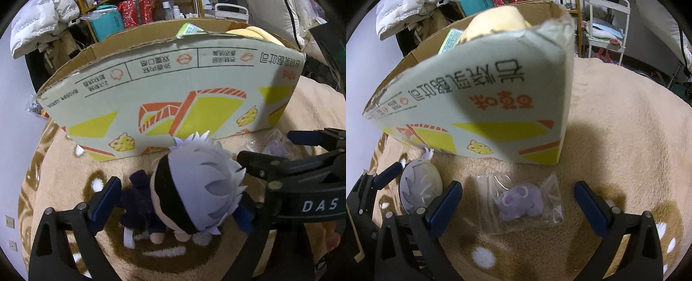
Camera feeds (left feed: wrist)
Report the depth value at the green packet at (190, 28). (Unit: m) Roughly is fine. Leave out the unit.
0.11
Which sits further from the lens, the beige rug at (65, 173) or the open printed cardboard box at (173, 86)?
beige rug
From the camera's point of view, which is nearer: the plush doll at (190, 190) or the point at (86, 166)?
plush doll at (190, 190)
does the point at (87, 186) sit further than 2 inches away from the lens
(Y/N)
Y
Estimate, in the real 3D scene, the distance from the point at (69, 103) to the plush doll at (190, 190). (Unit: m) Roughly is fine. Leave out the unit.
0.10
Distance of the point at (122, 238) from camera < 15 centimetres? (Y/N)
Y
